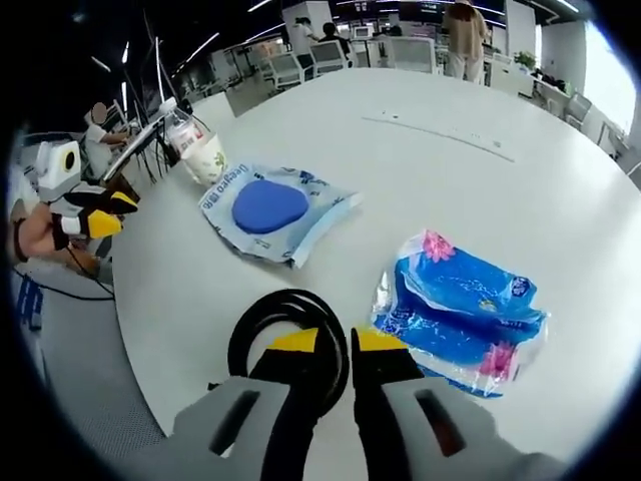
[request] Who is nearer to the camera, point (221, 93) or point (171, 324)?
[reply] point (171, 324)
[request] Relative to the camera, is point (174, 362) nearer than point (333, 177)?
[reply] yes
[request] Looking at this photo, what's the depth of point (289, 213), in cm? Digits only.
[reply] 22.3
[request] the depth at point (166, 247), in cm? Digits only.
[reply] 25.6
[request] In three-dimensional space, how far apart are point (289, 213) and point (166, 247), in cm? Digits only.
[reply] 21.7
